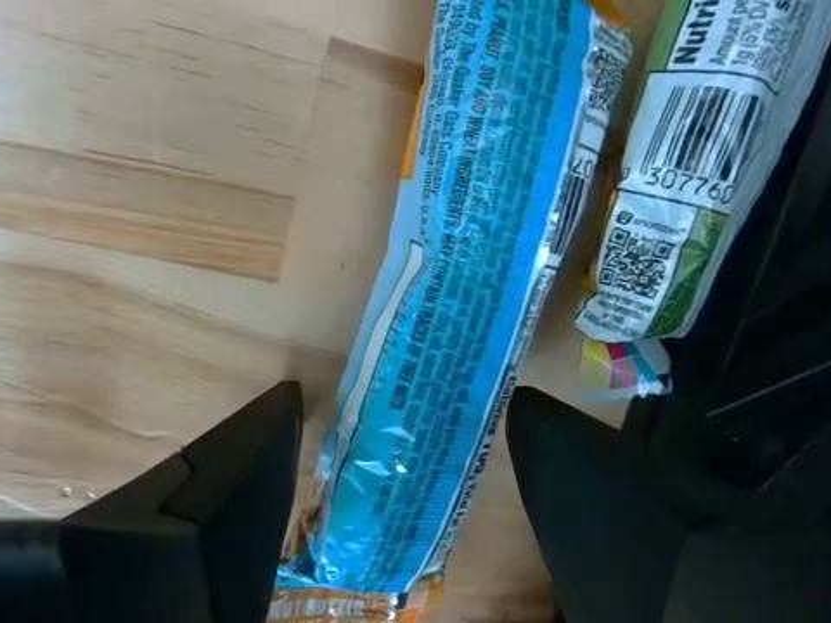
Does the black frame rail at (828, 293) sit sideways between the bright blue wrapped granola bar at (473, 279) and the image's left edge? no
If the column index for the black frame rail at (828, 293) were accidentally copied from the bright blue wrapped granola bar at (473, 279), would it be too large or too small, with columns numbered left to right? too small
